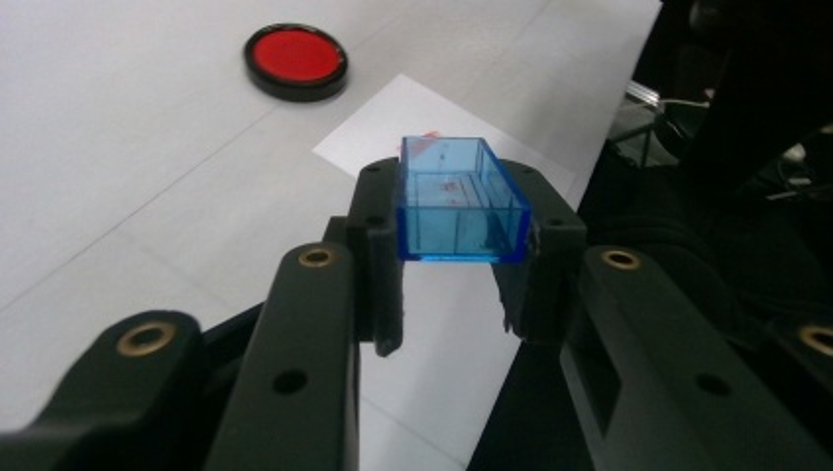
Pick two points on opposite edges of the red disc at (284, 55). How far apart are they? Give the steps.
Real size ≈ 5.5 cm
Opposite edges: (254, 55), (338, 55)
Size in the image = 338 − 254 = 84 px
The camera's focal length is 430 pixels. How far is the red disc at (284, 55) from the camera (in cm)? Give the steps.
Depth = focal length × real size / size in the image = 430 × 5.5 / 84 = 28.2 cm
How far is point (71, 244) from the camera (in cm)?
19.7
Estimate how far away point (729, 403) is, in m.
0.048
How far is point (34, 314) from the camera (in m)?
0.178
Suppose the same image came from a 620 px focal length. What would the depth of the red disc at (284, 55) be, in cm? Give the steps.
Depth = focal length × real size / size in the image = 620 × 5.5 / 84 = 40.6 cm
